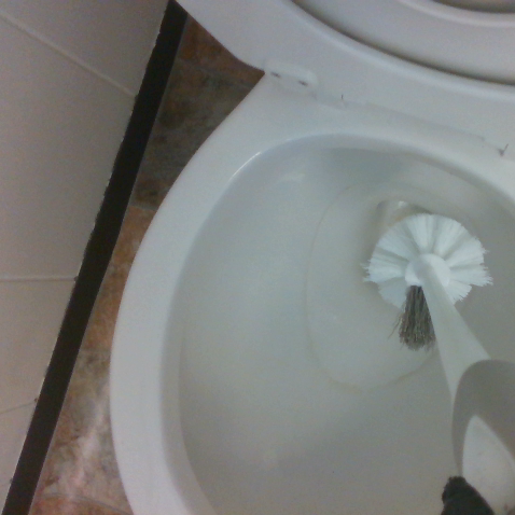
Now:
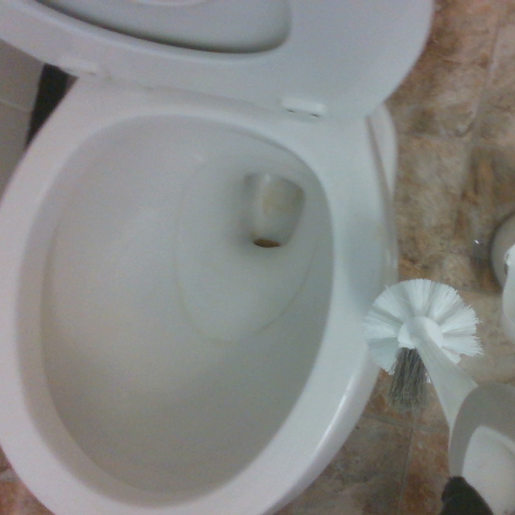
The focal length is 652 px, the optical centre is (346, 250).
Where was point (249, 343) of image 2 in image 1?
[381, 397]
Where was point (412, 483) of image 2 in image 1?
out of view
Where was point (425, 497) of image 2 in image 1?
out of view
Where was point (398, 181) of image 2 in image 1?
out of view
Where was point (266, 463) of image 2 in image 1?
out of view
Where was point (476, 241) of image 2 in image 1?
out of view
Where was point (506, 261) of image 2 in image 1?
out of view
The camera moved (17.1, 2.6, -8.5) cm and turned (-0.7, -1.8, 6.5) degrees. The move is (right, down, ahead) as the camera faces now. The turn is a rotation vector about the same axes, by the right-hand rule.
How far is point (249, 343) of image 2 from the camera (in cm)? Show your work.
In image 1: (381, 397)
Lens distortion: small
Without the rotation = (381, 397) rotated by (0.7, 1.8, -6.5) degrees = (417, 383)
Parallax in x = 417 - 249 = 168 px
Pixels from centre = 417 - 346 = 71 px
Depth = (focal length × move right - pixels from centre × move ahead) / parallax = (652 × 17.1 - 71 × (-8.5)) / 168 = (11149.2 - (-603.5)) / 168 = 11752.7 / 168 = 70.0 cm
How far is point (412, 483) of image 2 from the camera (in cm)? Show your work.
In image 1: out of view, so can't triangulate
Depth by eye ≈ 87.6 cm
